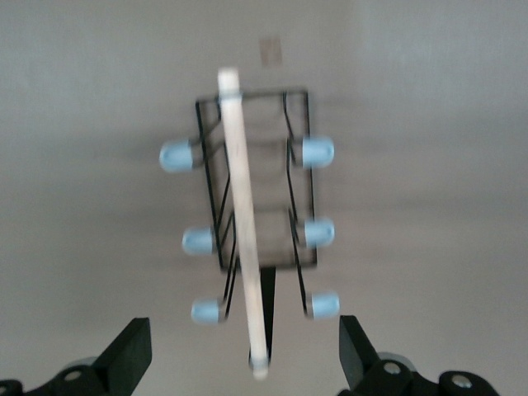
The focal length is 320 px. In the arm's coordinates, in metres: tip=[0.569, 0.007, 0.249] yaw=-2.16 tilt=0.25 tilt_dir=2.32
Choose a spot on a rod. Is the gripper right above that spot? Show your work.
Rod: pixel (245, 247)
Going straight down, the gripper lands at: (258, 250)
Offset right in the image ≈ -0.009 m
Offset up in the image ≈ 0.005 m
Image right, in the arm's axes = (cos(yaw), sin(yaw)) = (cos(-2.16), sin(-2.16)) = (-0.556, -0.831)
Image up, in the arm's axes = (-sin(yaw), cos(yaw)) = (0.831, -0.556)
Move = offset right · image right + offset up · image up = -0.009 · (-0.556, -0.831) + 0.005 · (0.831, -0.556) = (0.009, 0.005) m
Goal = tip + move = (0.569, 0.007) + (0.009, 0.005) = (0.578, 0.012) m
Distance to move = √(0.009² + 0.005²) = 0.010 m
Lined up (within 0.02 m)? 0.010 < 0.02, so yes
